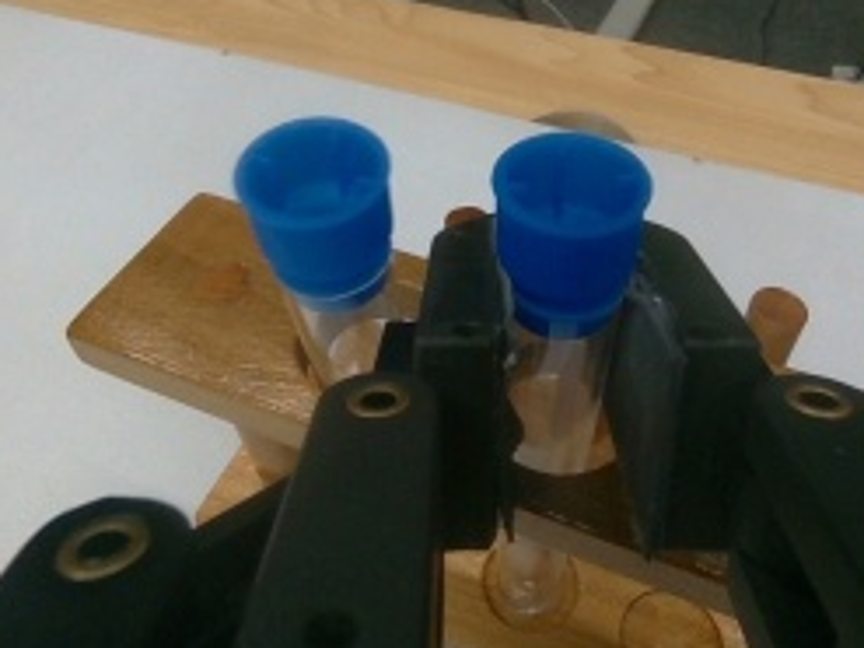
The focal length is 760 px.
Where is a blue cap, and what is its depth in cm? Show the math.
Pixel: (575, 183)
Edges: (571, 134), (571, 334)
Apparent size = 334 − 134 = 200 px
Physical size ≈ 2.0 cm
Distance from the camera = focal length × physical size ÷ apparent size = 760 × 2.0 ÷ 200 = 7.6 cm
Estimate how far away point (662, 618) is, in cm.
15.2
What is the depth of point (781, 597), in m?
0.067
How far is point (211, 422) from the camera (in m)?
0.202
